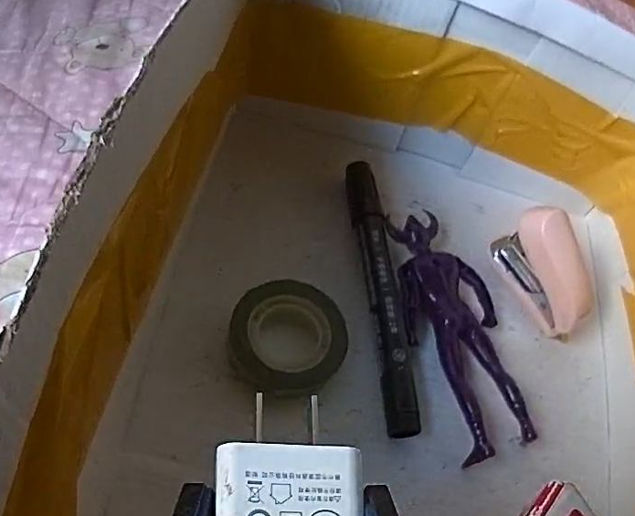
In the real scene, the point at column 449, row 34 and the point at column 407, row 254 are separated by 10.6 cm, point to point.
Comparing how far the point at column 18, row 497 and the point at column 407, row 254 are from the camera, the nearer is the point at column 18, row 497.
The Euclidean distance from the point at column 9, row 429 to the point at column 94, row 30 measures 30.5 cm.
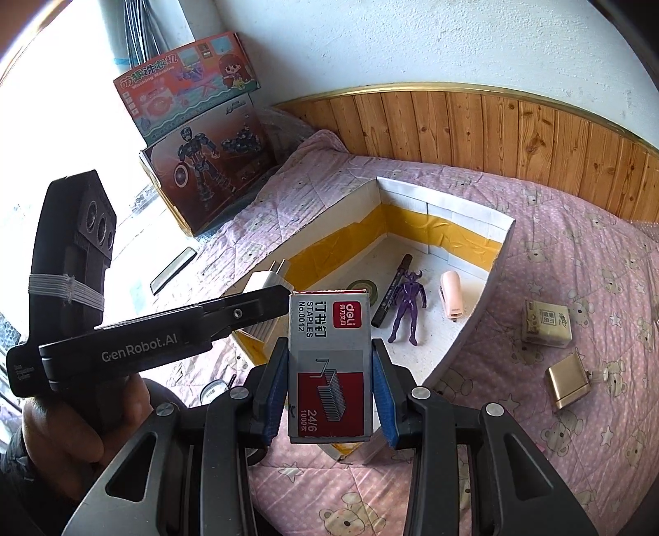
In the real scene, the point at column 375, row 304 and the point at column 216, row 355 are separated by 26.8 cm, point to point.
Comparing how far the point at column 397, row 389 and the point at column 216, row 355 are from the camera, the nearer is the point at column 397, row 389.
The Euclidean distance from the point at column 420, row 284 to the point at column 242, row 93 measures 88.4 cm.
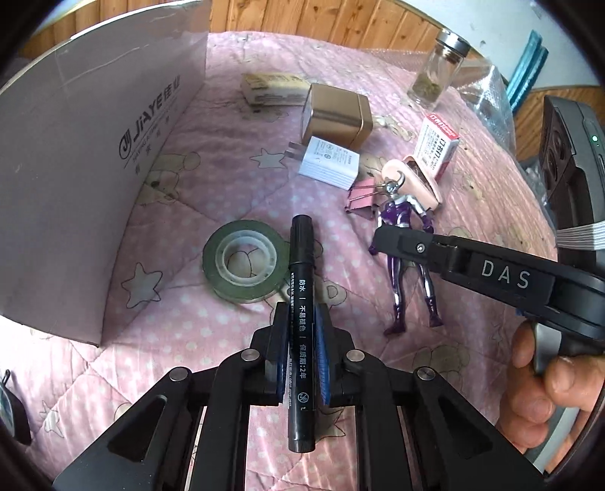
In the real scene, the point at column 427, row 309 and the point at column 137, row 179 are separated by 22.4 cm, point to point.
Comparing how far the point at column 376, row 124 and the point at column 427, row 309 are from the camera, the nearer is the point at column 427, row 309.
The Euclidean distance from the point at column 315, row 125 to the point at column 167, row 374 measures 18.4 cm.
